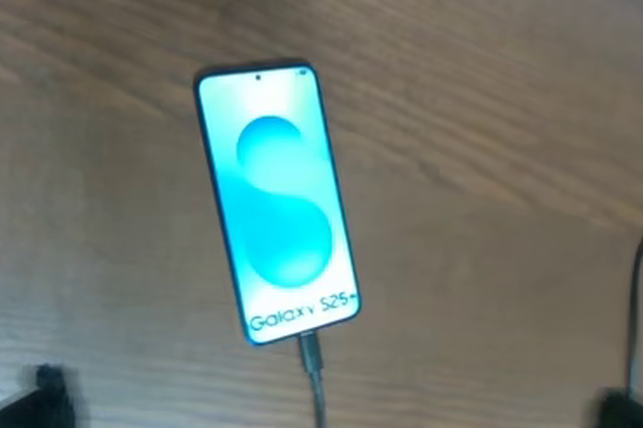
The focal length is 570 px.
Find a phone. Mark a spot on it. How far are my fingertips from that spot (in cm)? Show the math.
Where the fingertips would meet: at (327, 423), depth ≈ 9.5 cm
Phone: at (261, 110), depth ≈ 32.7 cm
Forward = object depth - fingertip depth = 32.7 - 9.5 = 23.2 cm
Right of the fingertips ≈ -4.0 cm
Down from the fingertips ≈ -9.9 cm
Total distance = √(forward² + right² + down²) = √(23.2² + (-4.0)² + (-9.9)²) = 25.5 cm
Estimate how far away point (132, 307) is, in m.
0.303
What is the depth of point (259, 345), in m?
0.332
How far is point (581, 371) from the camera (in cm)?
44.1
